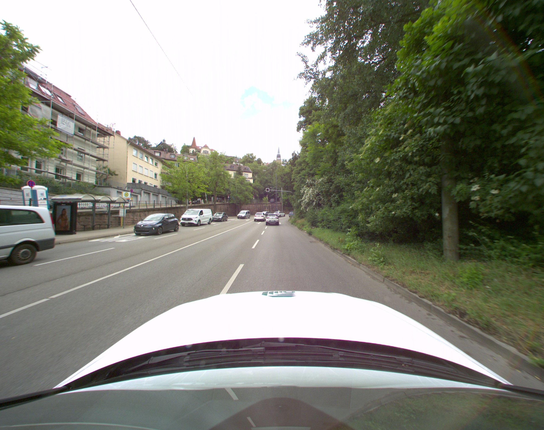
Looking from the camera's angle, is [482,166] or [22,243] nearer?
[482,166]

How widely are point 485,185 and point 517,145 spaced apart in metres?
0.85

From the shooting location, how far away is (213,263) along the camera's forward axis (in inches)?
256

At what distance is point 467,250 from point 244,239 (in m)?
10.4

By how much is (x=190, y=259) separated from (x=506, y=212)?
7965mm

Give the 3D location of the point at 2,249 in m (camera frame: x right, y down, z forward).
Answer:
(-8.06, 1.05, 6.01)

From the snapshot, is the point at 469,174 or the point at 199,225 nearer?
the point at 469,174

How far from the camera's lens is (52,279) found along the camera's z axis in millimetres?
5056

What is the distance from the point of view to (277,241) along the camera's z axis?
1178 cm

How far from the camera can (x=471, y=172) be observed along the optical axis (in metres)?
4.42

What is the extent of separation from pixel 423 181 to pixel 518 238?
1.94 meters

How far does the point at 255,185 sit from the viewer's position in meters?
78.6

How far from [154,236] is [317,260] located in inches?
478

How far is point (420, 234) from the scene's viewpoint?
6.22 meters

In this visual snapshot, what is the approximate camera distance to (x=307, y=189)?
19380 millimetres

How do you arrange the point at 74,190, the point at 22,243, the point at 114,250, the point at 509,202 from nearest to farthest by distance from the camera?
1. the point at 509,202
2. the point at 22,243
3. the point at 114,250
4. the point at 74,190

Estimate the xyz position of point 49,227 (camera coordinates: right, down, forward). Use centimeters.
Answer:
(-802, 48, 722)

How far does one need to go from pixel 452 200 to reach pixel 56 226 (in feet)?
41.2

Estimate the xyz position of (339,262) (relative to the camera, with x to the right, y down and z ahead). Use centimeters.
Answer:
(204, 155, 656)

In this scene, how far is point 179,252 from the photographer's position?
8376mm

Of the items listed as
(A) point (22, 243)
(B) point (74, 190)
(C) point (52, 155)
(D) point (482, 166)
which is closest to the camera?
(D) point (482, 166)

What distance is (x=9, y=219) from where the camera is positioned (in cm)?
731

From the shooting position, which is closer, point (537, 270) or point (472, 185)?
point (537, 270)
